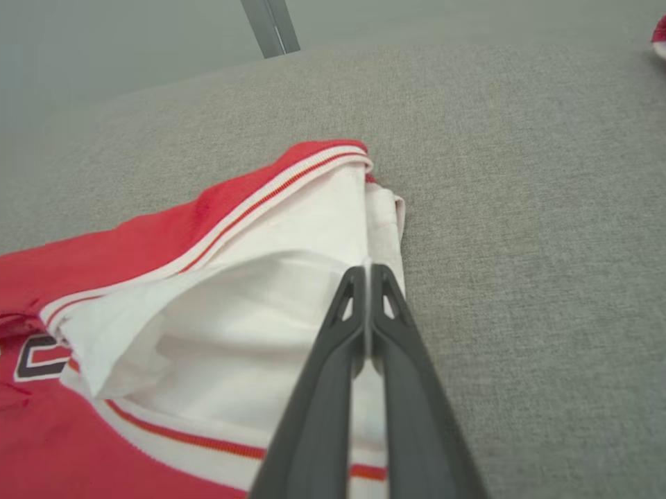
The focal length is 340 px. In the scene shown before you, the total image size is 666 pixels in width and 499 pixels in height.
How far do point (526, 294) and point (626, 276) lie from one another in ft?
0.13

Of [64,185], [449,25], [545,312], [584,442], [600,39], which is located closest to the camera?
[584,442]

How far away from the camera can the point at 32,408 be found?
15.1 cm

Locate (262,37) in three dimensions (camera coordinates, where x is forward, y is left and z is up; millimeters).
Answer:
(642, 131, 397)

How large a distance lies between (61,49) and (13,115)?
0.26m

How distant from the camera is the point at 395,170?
193 millimetres

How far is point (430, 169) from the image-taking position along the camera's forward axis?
0.19 m

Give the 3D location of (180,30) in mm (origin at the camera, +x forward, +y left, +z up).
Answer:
(635, 281, 405)

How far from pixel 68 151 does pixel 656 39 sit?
18.41 inches

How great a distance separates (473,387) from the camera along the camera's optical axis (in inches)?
4.80

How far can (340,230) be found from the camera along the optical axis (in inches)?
5.16

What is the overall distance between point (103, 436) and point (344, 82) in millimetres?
266

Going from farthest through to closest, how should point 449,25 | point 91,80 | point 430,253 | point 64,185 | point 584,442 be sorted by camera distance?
point 91,80 > point 449,25 > point 64,185 > point 430,253 > point 584,442

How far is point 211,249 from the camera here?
153 mm

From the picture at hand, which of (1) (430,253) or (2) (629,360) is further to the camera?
(1) (430,253)

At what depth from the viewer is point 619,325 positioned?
0.12 meters

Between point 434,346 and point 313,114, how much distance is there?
0.613ft

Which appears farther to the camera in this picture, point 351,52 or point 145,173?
point 351,52

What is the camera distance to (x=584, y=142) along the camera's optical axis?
6.80 inches

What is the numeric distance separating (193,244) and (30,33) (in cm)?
82.4

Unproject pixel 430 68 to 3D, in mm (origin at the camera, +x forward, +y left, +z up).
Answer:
(254, -75, 138)

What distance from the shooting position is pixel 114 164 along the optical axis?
0.907 feet

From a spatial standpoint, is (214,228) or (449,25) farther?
(449,25)
